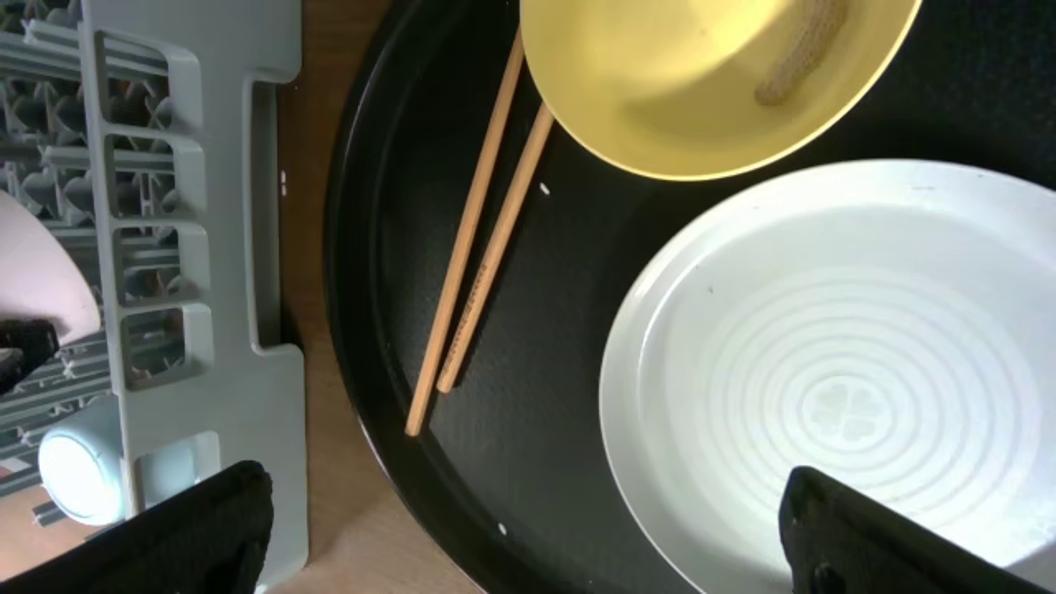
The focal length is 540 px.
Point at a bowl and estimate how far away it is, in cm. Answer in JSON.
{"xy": [650, 66], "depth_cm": 21.5}
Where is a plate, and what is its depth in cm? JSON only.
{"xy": [830, 345], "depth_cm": 20.5}
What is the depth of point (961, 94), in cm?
17.8
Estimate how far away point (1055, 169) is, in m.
0.171
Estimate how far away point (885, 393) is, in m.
0.199
